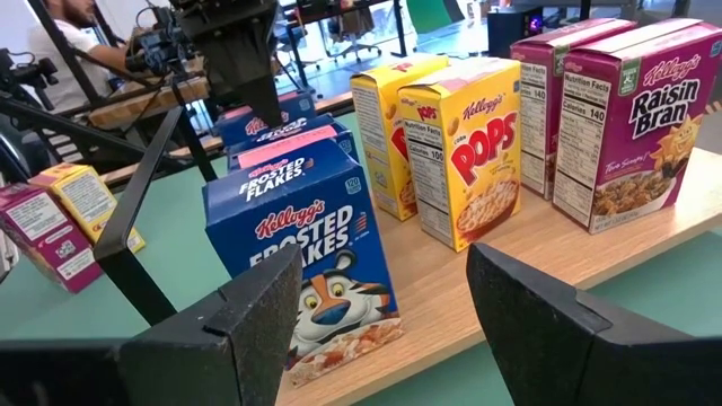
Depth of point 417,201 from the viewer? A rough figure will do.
28 cm

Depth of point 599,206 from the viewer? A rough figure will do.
24 cm

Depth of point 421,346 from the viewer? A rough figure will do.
21 cm

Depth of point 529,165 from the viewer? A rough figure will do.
30 cm

